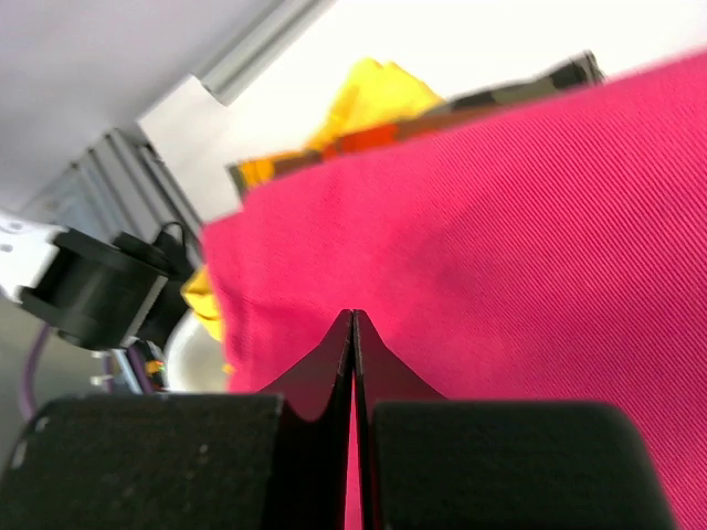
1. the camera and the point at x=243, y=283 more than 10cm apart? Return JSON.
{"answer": true}
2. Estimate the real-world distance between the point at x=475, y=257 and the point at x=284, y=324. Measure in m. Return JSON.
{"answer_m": 0.089}
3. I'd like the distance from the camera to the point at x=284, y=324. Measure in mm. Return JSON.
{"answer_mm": 196}
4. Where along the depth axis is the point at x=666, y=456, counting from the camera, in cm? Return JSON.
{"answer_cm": 14.3}
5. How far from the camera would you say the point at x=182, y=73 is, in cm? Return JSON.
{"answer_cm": 57.0}
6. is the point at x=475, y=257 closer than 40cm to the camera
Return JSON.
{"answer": true}
